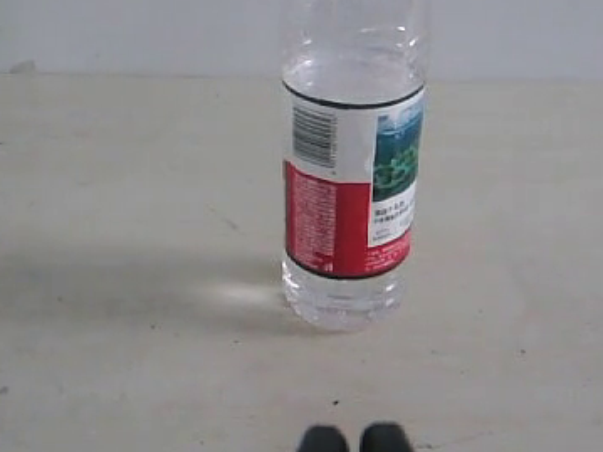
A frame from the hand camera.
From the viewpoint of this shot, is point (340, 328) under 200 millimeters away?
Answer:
No
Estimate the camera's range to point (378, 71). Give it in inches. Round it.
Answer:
Approximately 13 inches
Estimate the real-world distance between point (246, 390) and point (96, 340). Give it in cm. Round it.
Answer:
Approximately 8 centimeters
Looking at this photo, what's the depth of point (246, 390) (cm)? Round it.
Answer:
Approximately 38 centimeters
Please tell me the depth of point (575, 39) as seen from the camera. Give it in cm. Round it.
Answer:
Approximately 66 centimeters
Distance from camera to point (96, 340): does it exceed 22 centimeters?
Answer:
Yes
